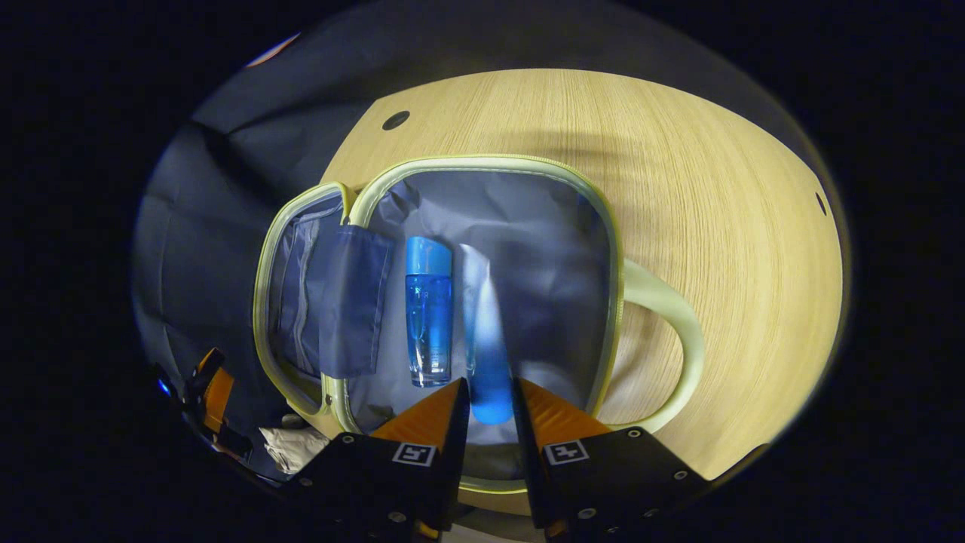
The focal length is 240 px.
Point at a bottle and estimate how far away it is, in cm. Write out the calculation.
Location: (428, 308)
Edges: (406, 312), (453, 312)
Apparent span = 453 - 406 = 47 px
True span ≈ 4.0 cm
Distance from the camera = focal length * true span / apparent span = 240 * 4.0 / 47 = 20.4 cm
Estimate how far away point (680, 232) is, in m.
0.17
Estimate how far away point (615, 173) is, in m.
0.20
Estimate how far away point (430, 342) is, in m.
0.20
